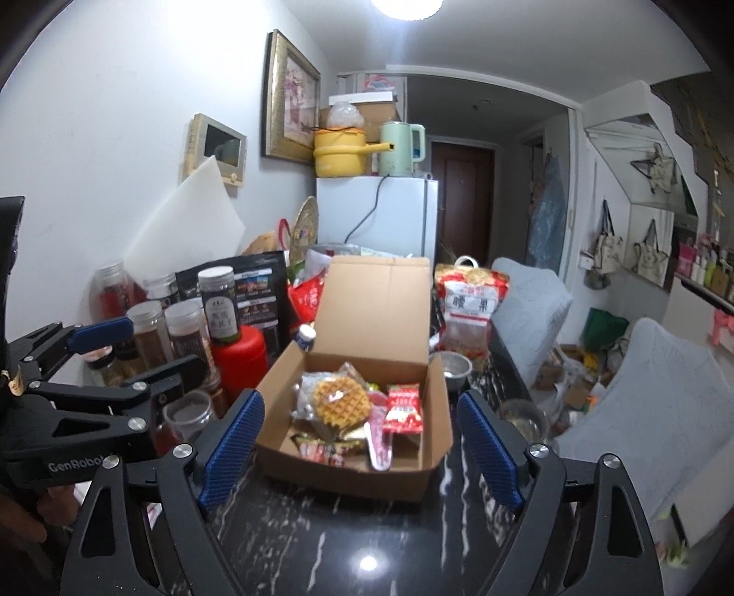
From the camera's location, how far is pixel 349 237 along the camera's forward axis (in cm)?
117.4

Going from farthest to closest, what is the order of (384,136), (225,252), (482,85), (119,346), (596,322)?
(596,322), (482,85), (384,136), (225,252), (119,346)

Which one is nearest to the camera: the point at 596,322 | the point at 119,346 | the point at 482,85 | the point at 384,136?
the point at 119,346

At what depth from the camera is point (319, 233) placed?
119.7 centimetres

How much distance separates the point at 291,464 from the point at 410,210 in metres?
1.03

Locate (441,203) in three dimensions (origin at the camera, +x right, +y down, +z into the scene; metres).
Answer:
(1.116, -1.523, 3.627)

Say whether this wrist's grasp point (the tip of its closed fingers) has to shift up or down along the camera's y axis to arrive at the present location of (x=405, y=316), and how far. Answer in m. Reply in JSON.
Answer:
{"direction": "up", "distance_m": 0.029}

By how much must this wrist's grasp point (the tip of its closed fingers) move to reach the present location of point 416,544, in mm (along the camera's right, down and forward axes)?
(69, 259, 136)

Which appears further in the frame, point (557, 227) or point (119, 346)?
point (557, 227)

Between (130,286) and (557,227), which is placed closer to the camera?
(130,286)

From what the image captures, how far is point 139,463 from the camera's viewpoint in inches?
2.48

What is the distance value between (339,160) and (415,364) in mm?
892

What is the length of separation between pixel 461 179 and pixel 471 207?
42.4cm

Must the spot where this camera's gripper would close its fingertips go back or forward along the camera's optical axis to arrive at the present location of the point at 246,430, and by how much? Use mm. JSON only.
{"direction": "back", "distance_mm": 31}

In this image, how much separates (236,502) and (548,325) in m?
0.77

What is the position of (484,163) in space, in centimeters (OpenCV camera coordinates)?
(168.5, -205.4, 322.7)

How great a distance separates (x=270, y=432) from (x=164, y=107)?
65.8 centimetres

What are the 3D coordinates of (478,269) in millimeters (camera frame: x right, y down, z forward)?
(267, -99, 602)

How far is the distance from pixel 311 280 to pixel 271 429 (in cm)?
44.6

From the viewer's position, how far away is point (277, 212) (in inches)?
38.15

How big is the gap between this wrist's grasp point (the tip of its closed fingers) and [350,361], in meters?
0.40

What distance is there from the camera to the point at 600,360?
1.52m

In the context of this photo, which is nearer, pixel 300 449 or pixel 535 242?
pixel 300 449

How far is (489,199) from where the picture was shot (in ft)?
11.18

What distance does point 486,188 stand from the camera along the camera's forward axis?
335.9 centimetres

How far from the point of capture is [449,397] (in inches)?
21.34

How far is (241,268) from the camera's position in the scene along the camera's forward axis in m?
0.50
